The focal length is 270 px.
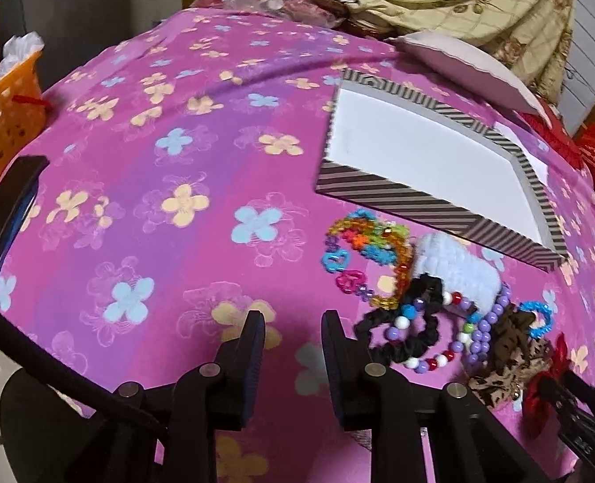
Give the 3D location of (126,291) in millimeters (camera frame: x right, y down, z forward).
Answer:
(-119, 34, 161)

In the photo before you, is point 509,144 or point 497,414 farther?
point 509,144

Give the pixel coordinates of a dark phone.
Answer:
(7, 212)

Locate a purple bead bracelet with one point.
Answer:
(488, 328)

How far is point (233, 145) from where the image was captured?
25.1cm

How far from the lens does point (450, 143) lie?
325mm

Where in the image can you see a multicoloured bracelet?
(364, 239)

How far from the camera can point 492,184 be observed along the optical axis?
0.30 m

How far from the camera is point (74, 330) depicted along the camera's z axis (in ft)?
0.45

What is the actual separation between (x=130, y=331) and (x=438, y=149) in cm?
38.2

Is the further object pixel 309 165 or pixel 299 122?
pixel 299 122

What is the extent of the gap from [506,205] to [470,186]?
0.224ft

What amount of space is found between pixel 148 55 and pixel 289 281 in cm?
51.1

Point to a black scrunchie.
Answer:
[404,350]

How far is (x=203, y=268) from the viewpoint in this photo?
181 millimetres

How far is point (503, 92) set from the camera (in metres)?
0.42

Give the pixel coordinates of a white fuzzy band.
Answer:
(457,270)

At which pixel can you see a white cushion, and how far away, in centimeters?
(470, 62), 38.8 centimeters

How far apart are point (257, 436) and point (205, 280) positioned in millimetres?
107

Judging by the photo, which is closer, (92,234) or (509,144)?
(92,234)

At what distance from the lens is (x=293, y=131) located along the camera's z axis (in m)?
0.28

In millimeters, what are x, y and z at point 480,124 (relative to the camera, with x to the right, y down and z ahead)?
(287, -186, 326)

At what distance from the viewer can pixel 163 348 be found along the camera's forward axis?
147mm
